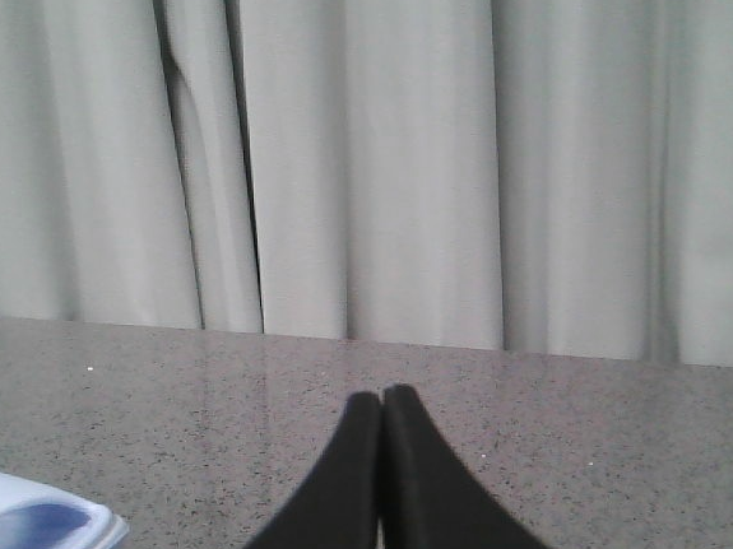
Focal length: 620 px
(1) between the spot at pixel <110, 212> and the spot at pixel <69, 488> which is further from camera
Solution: The spot at pixel <110, 212>
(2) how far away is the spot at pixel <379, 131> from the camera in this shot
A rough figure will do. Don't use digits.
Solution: Six hundred forty-seven millimetres
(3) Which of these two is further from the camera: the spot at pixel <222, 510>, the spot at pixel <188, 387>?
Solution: The spot at pixel <188, 387>
